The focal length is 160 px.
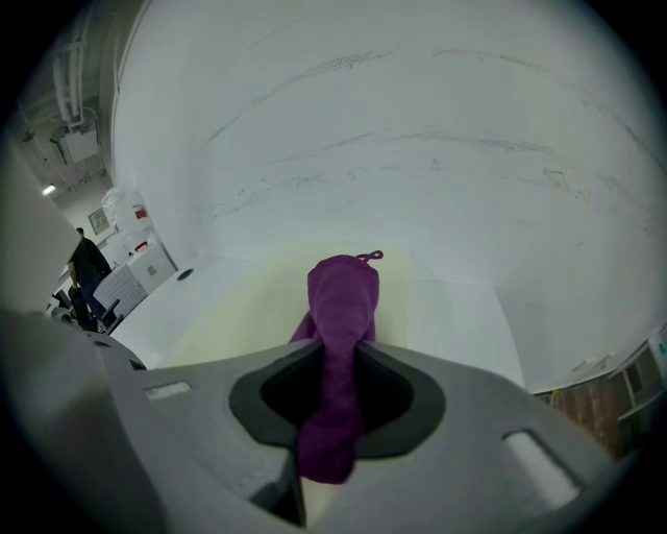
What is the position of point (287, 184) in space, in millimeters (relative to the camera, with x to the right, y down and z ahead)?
(-77, -128, 233)

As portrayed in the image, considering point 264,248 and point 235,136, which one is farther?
point 264,248

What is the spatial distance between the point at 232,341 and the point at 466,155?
40.4 centimetres

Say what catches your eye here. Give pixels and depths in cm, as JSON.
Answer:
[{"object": "cloth", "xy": [340, 314], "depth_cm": 10.2}]

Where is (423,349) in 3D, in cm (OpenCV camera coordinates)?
(10.3, 10.0, 15.5)

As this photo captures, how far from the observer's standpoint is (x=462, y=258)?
19.5 centimetres

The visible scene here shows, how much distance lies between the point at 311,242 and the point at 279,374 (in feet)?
0.789

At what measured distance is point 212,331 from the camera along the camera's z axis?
228 mm

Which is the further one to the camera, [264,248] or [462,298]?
[264,248]

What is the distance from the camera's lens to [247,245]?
366mm

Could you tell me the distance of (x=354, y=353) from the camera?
93 millimetres

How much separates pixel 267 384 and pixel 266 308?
22.4 cm

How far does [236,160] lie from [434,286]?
415mm

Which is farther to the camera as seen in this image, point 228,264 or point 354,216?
point 228,264

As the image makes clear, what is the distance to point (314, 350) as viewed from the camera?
0.085 metres

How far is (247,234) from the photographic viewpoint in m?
0.341

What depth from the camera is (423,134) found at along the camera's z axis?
133 millimetres

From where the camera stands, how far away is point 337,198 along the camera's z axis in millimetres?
219
